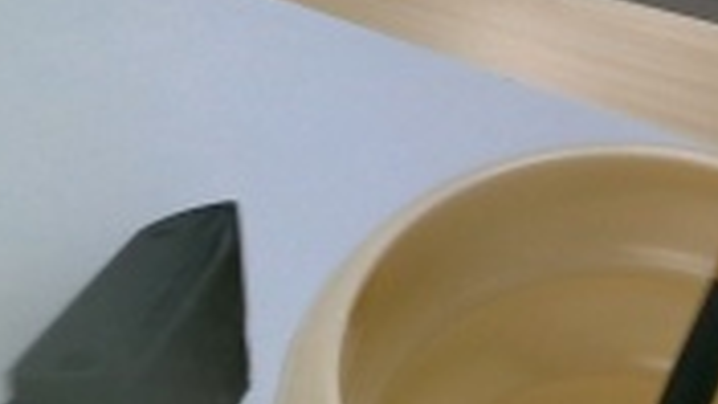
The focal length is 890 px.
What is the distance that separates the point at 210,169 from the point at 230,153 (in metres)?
0.011

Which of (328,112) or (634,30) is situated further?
(634,30)

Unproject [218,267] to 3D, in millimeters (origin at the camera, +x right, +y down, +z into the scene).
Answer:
(-14, 6, 89)

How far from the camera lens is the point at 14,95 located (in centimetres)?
40.0

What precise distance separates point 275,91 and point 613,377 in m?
0.217

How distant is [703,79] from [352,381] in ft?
0.885

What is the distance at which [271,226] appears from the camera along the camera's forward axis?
0.303 metres

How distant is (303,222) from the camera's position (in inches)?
11.85

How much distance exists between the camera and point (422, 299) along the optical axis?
15.4cm

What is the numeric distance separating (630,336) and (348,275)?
0.222 ft

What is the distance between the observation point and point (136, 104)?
37.6 cm

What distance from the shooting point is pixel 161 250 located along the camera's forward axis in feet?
0.297

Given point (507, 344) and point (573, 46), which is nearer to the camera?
point (507, 344)

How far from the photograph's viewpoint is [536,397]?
187 mm

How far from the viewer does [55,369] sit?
0.070 metres

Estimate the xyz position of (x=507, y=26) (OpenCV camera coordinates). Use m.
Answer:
(0.070, -0.082, 0.410)

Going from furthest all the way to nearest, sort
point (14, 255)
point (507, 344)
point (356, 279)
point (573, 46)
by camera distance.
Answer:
1. point (573, 46)
2. point (14, 255)
3. point (507, 344)
4. point (356, 279)
